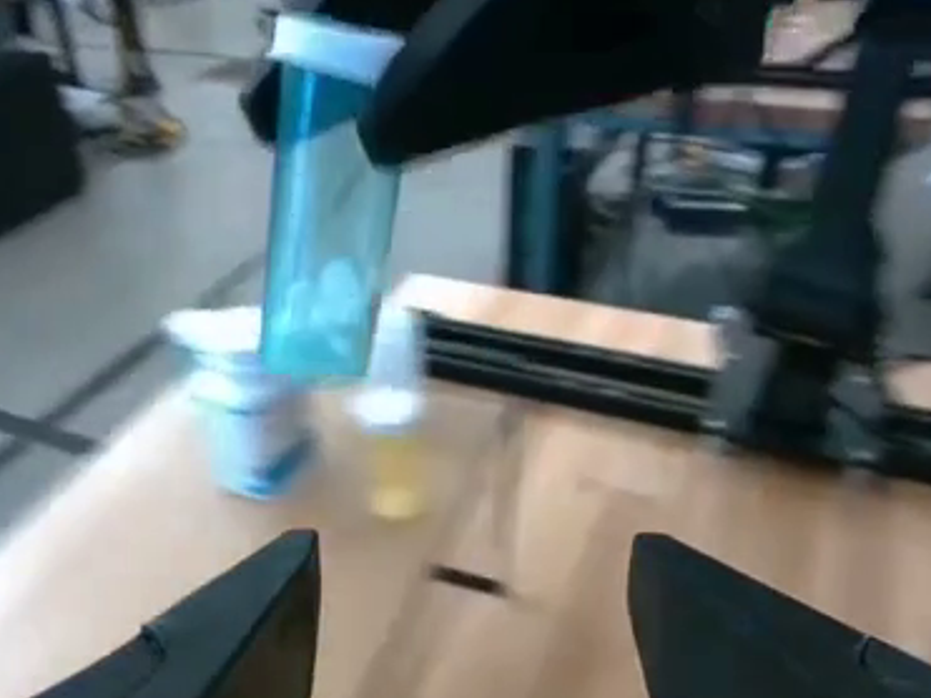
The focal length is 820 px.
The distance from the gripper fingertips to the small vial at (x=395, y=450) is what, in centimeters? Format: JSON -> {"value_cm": 25.4}
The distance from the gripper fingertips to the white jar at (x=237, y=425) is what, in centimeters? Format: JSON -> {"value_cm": 28.2}
